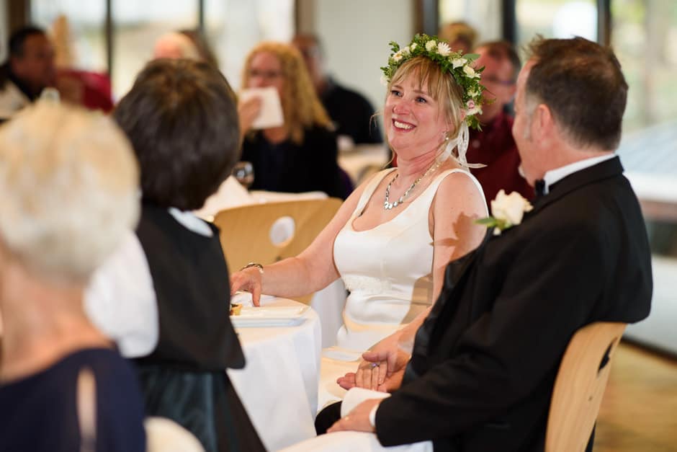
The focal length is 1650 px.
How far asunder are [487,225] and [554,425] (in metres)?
0.45

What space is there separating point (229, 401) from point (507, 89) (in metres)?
4.90

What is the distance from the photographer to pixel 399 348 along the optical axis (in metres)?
4.14

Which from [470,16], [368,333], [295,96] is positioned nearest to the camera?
[368,333]

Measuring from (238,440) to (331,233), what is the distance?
1.83 metres

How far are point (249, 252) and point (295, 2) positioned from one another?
1134 centimetres

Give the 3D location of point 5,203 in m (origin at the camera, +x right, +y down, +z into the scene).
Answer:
(-0.40, -0.03, 2.00)

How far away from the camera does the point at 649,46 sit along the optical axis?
11993mm

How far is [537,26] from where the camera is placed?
42.8 feet

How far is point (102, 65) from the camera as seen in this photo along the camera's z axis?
20082 millimetres

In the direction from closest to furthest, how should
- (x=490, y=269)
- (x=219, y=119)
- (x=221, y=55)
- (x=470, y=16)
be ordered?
1. (x=219, y=119)
2. (x=490, y=269)
3. (x=470, y=16)
4. (x=221, y=55)

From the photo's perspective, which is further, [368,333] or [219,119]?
[368,333]

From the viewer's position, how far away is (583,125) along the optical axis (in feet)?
10.9

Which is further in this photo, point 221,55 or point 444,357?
point 221,55

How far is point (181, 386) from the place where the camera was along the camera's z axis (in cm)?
304

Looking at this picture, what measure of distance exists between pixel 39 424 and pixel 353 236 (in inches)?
115

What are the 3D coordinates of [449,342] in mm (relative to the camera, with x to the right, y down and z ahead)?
(237, 249, 3515)

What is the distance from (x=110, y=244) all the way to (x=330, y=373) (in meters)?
2.62

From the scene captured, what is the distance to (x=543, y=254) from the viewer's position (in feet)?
10.5

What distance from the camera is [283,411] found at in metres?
3.74

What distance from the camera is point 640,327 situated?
35.6ft

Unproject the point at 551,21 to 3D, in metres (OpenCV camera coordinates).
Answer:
(1.64, -1.58, 12.70)

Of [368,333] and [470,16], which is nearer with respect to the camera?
[368,333]
